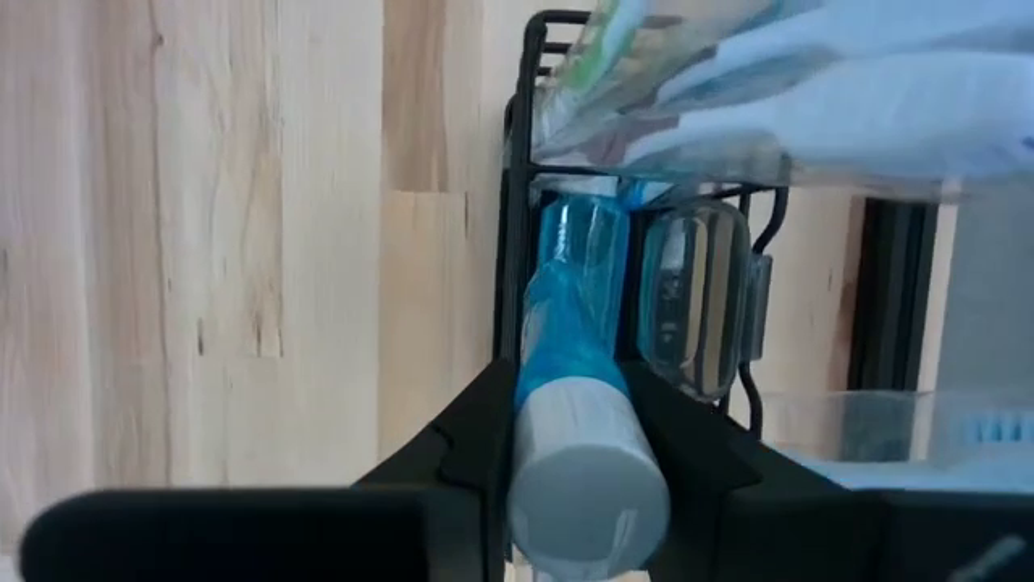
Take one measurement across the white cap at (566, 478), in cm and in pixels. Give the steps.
Physical size ≈ 2.0 cm
Opposite edges: (512, 478), (663, 478)
Size in pixels = 663 - 512 = 151 px
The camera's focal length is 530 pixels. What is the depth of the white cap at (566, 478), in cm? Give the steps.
Depth = focal length * physical size / size in pixels = 530 * 2.0 / 151 = 7.0 cm
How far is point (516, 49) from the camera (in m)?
0.233
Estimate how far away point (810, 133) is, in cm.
8.1
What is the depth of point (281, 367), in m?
0.242
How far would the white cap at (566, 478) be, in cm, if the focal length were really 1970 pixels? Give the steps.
Depth = focal length * physical size / size in pixels = 1970 * 2.0 / 151 = 26.1 cm
